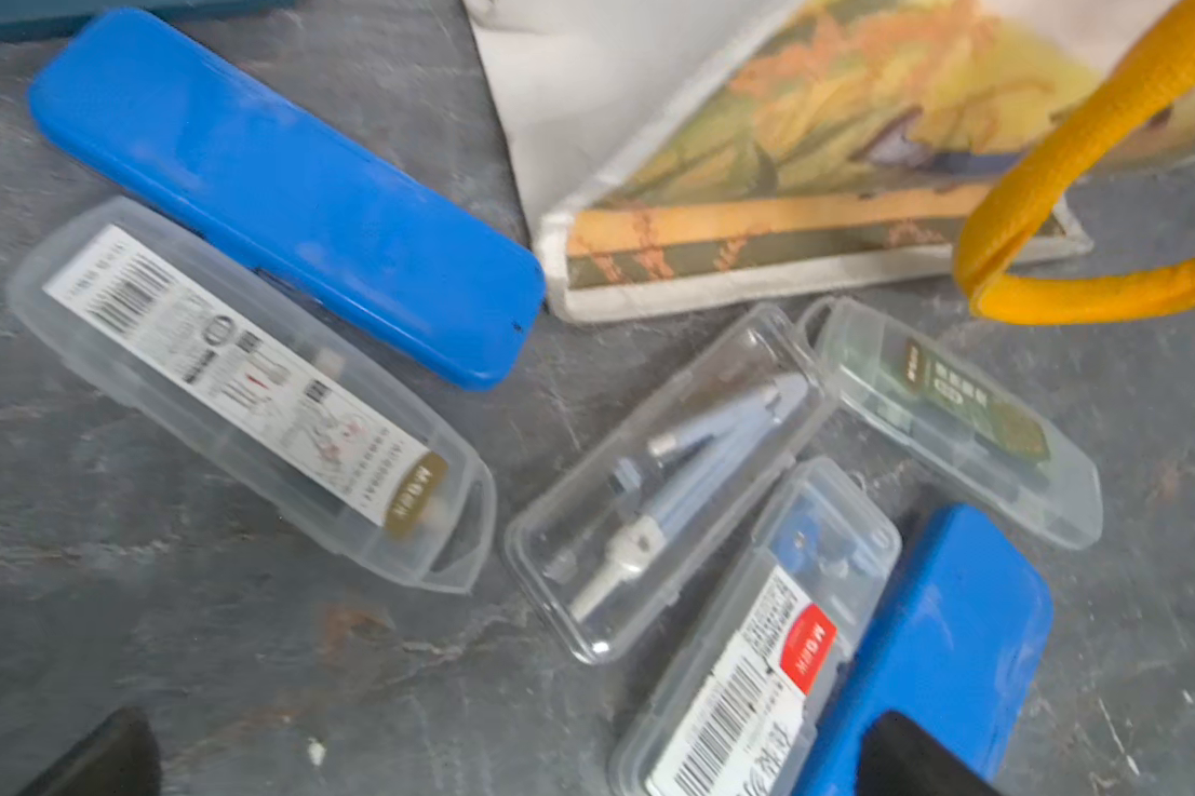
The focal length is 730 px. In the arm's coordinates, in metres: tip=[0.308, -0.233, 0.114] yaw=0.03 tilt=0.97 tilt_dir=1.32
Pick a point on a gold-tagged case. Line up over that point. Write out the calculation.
Gold-tagged case: pixel (254, 400)
Going straight down, the gripper lands at: (357, 714)
Error right in the picture ≈ -0.037 m
Error up in the picture ≈ 0.071 m
Picture right, in the arm's axes = (cos(yaw), sin(yaw)) = (cos(0.03), sin(0.03)) = (1.000, 0.030)
Picture up, in the arm's axes = (-sin(yaw), cos(yaw)) = (-0.030, 1.000)
Move = error right × picture right + error up × picture up = -0.037 × (1.000, 0.030) + 0.071 × (-0.030, 1.000) = (-0.039, 0.070) m
New position = tip + move = (0.308, -0.233) + (-0.039, 0.070) = (0.269, -0.163) m
Length of the move = √((-0.039)² + 0.070²) = 0.080 m
Lined up to begin with (within 0.02 m)? 0.080 ≥ 0.02, so no
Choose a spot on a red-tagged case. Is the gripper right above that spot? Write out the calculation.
Red-tagged case: pixel (752, 680)
Going straight down, the gripper lands at: (357, 714)
Error right in the picture ≈ 0.110 m
Error up in the picture ≈ 0.007 m
Picture right, in the arm's axes = (cos(yaw), sin(yaw)) = (cos(0.03), sin(0.03)) = (1.000, 0.030)
Picture up, in the arm's axes = (-sin(yaw), cos(yaw)) = (-0.030, 1.000)
Move = error right × picture right + error up × picture up = 0.110 × (1.000, 0.030) + 0.007 × (-0.030, 1.000) = (0.110, 0.010) m
New position = tip + move = (0.308, -0.233) + (0.110, 0.010) = (0.418, -0.223) m
Length of the move = √(0.110² + 0.010²) = 0.110 m
Lined up (within 0.02 m)? 0.110 ≥ 0.02, so no
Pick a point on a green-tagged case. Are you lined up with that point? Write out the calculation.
Green-tagged case: pixel (949, 422)
Going straight down, the gripper lands at: (357, 714)
Error right in the picture ≈ 0.216 m
Error up in the picture ≈ 0.092 m
Picture right, in the arm's axes = (cos(yaw), sin(yaw)) = (cos(0.03), sin(0.03)) = (1.000, 0.030)
Picture up, in the arm's axes = (-sin(yaw), cos(yaw)) = (-0.030, 1.000)
Move = error right × picture right + error up × picture up = 0.216 × (1.000, 0.030) + 0.092 × (-0.030, 1.000) = (0.213, 0.098) m
New position = tip + move = (0.308, -0.233) + (0.213, 0.098) = (0.521, -0.135) m
Length of the move = √(0.213² + 0.098²) = 0.234 m
Lined up (within 0.02 m)? 0.234 ≥ 0.02, so no
